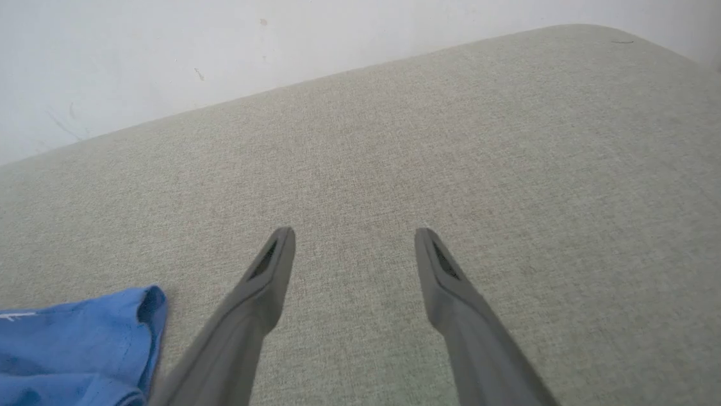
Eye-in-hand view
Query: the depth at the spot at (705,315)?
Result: 132 millimetres.
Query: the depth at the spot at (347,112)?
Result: 279 millimetres.
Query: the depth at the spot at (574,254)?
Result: 157 millimetres.
